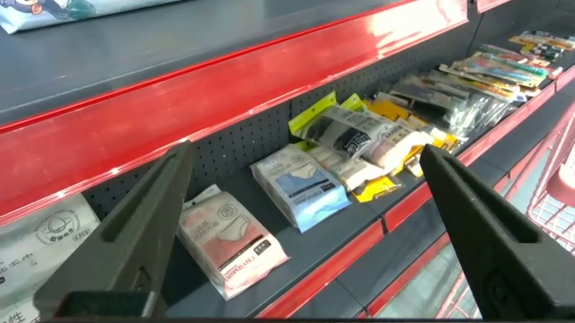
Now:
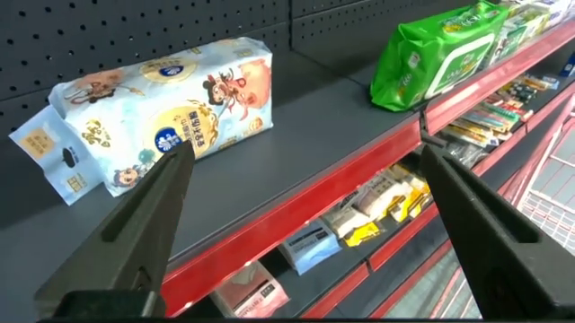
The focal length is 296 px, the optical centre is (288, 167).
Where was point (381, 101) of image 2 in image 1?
out of view
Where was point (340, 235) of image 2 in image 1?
[350, 187]
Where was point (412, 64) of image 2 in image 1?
out of view
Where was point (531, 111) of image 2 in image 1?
[560, 68]
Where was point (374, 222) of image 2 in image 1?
[388, 176]
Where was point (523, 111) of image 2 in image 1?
[551, 69]
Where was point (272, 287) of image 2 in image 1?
[268, 243]
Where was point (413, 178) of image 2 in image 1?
[433, 129]
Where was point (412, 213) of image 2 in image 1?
hidden
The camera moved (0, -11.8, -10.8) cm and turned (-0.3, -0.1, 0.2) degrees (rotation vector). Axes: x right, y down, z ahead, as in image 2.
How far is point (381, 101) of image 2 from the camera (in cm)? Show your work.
Same point in image 1: out of view, so can't triangulate
Estimated depth ≈ 40.0 cm
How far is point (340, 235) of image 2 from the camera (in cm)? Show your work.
Same point in image 1: (350, 187)
Lens distortion: small
With the camera's turn undone = (350, 187) rotated by (0.3, 0.1, -0.2) degrees = (351, 185)
Parallax in y = 185 - 235 = -50 px
Pixels from centre = 185 - 167 = 18 px
Depth = (focal length * move down - pixels from centre * move ahead) / parallax = (296 * (-11.8) - 18 * (-10.8)) / (-50) = (-3492.8 - (-194.4)) / (-50) = -3298.4 / (-50) = 66.0 cm
